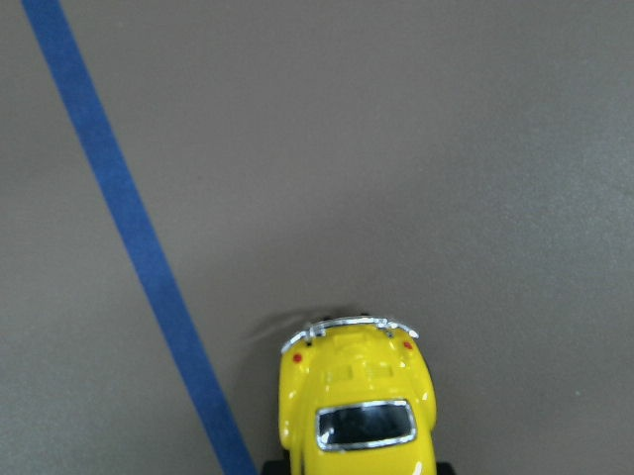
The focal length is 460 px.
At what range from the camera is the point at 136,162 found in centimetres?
15.0

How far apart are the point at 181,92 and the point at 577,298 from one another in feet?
0.51

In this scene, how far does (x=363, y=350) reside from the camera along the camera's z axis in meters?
0.13

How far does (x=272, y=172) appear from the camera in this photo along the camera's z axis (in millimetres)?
151

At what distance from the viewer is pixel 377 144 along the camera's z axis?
0.15m

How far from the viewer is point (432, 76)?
0.507ft

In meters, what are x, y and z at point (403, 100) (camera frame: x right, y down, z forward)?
(0.029, -0.046, 0.154)

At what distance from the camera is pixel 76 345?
15.4 cm

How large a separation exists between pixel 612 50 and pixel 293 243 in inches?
5.08

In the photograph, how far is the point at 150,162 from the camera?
150 millimetres

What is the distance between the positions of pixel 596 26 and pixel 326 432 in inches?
6.27

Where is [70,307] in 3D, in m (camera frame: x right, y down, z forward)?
(-0.083, 0.024, 0.153)

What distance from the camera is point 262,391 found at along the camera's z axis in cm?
15.9

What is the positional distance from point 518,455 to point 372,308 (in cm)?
7.7

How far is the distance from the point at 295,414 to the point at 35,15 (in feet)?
0.49

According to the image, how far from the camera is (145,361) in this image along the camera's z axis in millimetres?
156

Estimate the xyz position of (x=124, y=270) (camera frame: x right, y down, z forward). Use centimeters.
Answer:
(-6.5, 1.2, 15.3)

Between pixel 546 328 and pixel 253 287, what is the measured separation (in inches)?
4.15
